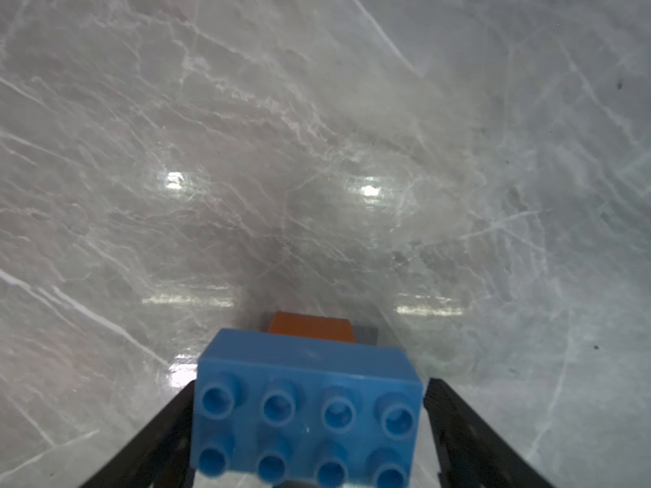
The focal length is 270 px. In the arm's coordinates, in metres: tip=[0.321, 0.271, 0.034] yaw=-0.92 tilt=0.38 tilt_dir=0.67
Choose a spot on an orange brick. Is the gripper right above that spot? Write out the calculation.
Orange brick: pixel (310, 328)
Where the gripper would land: (318, 394)
Gap right in the image ≈ -0.003 m
Gap up in the image ≈ 0.017 m
Image right, in the arm's axes = (cos(yaw), sin(yaw)) = (cos(-0.92), sin(-0.92)) = (0.606, -0.796)
Image up, in the arm's axes = (-sin(yaw), cos(yaw)) = (0.796, 0.606)
Move = gap right × image right + gap up × image up = -0.003 × (0.606, -0.796) + 0.017 × (0.796, 0.606) = (0.012, 0.013) m
Goal = tip + move = (0.321, 0.271) + (0.012, 0.013) = (0.333, 0.284) m
Length of the move = √(0.012² + 0.013²) = 0.018 m
Lined up (within 0.02 m)? 0.018 < 0.02, so yes
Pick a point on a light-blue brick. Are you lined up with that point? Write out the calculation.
Light-blue brick: pixel (306, 422)
Where the gripper would land: (318, 394)
Gap right in the image ≈ -0.003 m
Gap up in the image ≈ 0.005 m, ignoring height (the point only appears below the landing spot because of the viewpoint)
Image right, in the arm's axes = (cos(yaw), sin(yaw)) = (cos(-0.92), sin(-0.92)) = (0.606, -0.796)
Image up, in the arm's axes = (-sin(yaw), cos(yaw)) = (0.796, 0.606)
Move = gap right × image right + gap up × image up = -0.003 × (0.606, -0.796) + 0.005 × (0.796, 0.606) = (0.002, 0.005) m
Goal = tip + move = (0.321, 0.271) + (0.002, 0.005) = (0.323, 0.276) m
Length of the move = √(0.002² + 0.005²) = 0.005 m
Lined up (within 0.02 m)? 0.005 < 0.02, so yes
